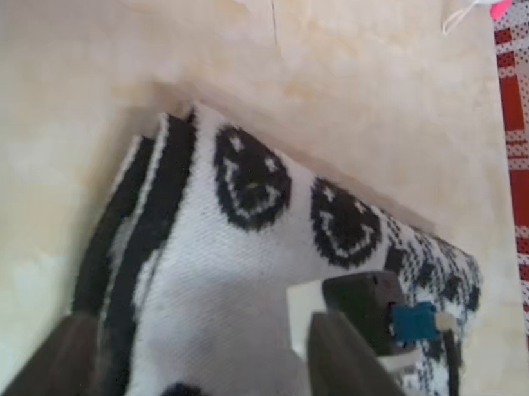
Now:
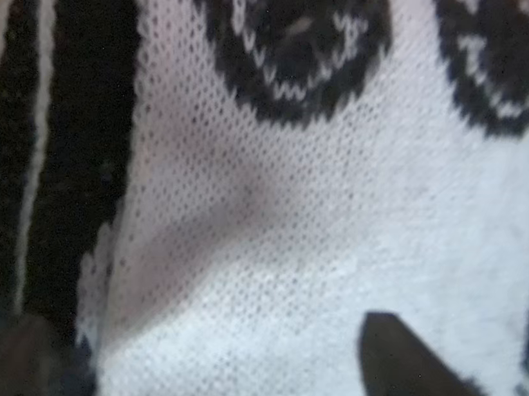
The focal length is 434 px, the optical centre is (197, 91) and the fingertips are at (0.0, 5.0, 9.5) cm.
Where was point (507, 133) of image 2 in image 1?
[339, 264]
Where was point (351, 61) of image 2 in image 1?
[271, 207]
